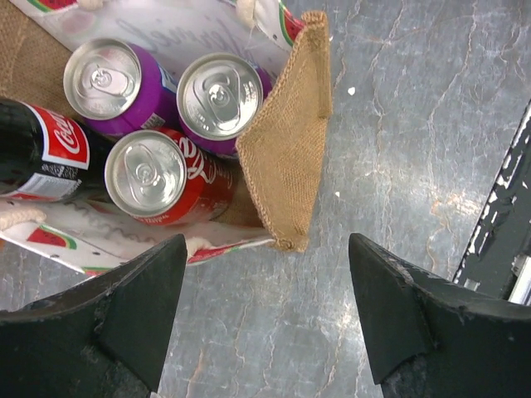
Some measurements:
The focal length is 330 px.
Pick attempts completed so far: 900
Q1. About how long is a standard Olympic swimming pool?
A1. A standard Olympic swimming pool is 50 metres long.

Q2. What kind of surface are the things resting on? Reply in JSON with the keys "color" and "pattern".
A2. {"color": "grey", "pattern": "mottled with small pale specks"}

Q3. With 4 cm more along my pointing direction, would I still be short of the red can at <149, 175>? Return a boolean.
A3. true

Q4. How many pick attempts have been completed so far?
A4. So far, 900 pick attempts have been completed.

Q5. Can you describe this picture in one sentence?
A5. A fabric bag or bin with a watermelon print holds two purple cans, a red can and a dark bottle, with two black gripper fingers in front of it.

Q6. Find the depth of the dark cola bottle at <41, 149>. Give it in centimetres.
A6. 17.4 cm

